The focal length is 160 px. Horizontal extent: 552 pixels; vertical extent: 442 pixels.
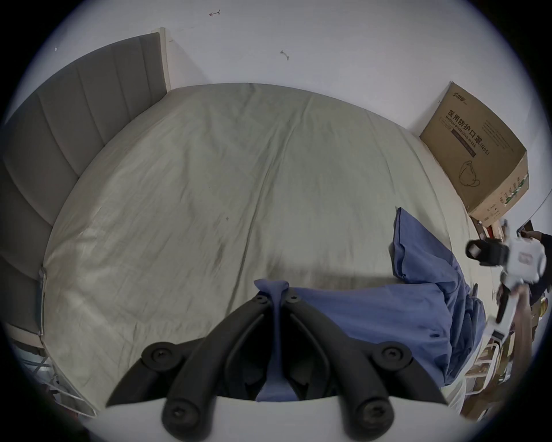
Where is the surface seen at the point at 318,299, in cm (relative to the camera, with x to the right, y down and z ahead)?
(4.7, 8.4, 16.2)

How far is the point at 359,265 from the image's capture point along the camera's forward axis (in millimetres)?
212

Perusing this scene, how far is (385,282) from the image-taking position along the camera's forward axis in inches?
7.95

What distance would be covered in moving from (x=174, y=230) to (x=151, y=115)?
1.704 feet

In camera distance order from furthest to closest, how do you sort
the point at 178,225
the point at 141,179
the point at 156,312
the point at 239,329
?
the point at 141,179 → the point at 178,225 → the point at 156,312 → the point at 239,329

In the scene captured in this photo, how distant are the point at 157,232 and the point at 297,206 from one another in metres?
0.211

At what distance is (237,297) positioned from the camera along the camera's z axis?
0.172 m

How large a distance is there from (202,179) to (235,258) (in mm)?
148

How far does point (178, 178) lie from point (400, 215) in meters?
0.426

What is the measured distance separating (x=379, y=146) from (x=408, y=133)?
0.517m

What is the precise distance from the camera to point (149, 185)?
0.232 m

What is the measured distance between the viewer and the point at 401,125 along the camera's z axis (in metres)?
0.674

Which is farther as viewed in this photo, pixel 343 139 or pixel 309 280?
pixel 343 139

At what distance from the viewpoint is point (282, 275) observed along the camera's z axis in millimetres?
192

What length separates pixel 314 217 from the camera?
0.241 meters

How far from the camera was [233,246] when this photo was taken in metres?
0.202

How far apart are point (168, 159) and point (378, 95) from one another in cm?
96.6

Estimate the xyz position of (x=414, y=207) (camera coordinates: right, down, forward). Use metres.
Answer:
(0.329, -0.034, 0.299)

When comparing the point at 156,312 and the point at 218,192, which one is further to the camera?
the point at 218,192

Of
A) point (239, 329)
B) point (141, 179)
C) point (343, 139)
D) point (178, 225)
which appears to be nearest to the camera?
point (239, 329)

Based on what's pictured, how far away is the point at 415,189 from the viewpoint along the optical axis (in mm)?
338

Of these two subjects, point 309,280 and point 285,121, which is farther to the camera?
point 285,121

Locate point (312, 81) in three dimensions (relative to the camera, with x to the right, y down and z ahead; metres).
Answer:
(0.170, -0.669, 0.577)
